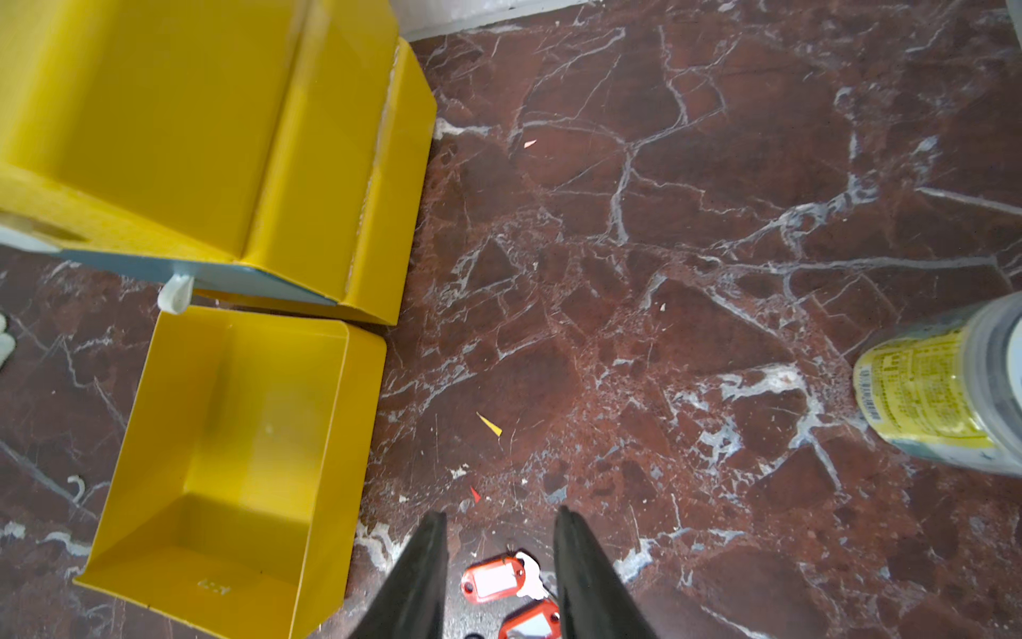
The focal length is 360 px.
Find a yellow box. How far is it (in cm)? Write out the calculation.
Position in the image: (225, 538)
Edges: (127, 430), (359, 504)
Size in the image = sqrt((359 - 127)^2 + (504 - 430)^2) = 244 px
Physical size: about 19.9 cm
Depth = focal length * physical size / size in the image = 360 * 19.9 / 244 = 29.4 cm
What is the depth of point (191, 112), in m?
0.140
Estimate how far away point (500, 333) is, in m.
0.295
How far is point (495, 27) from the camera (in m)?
0.356
